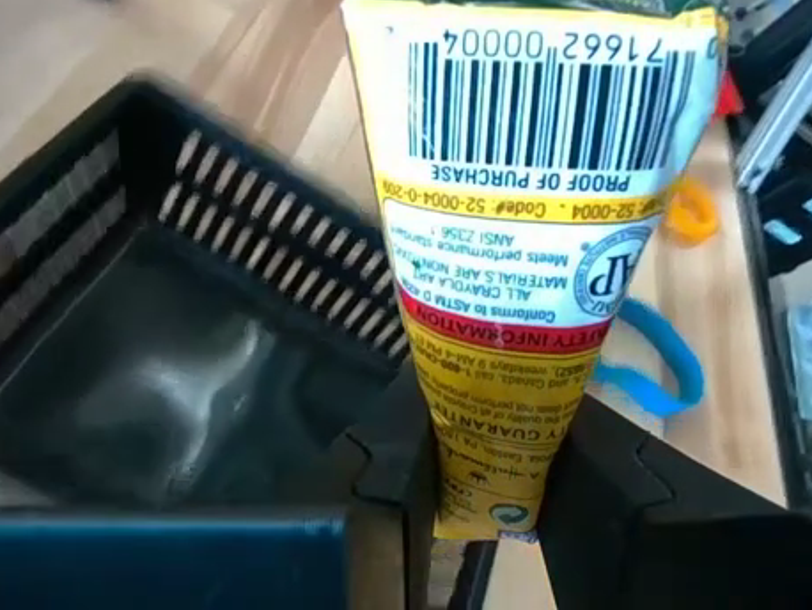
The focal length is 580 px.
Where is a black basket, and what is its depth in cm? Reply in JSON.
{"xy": [135, 336], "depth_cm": 18.6}
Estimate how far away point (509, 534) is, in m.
0.089
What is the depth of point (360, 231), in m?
0.185
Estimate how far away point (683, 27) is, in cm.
4.6
